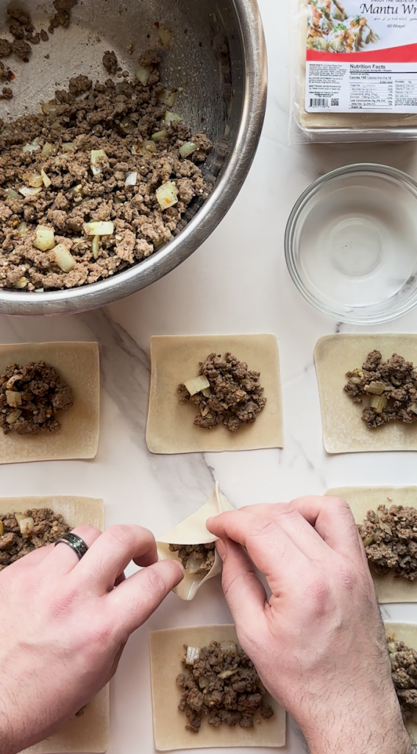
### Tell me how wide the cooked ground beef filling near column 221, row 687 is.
0.06 m

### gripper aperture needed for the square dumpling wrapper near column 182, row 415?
0.09 m

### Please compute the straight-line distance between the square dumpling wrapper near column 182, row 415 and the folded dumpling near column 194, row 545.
0.08 m

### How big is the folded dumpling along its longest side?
0.08 m

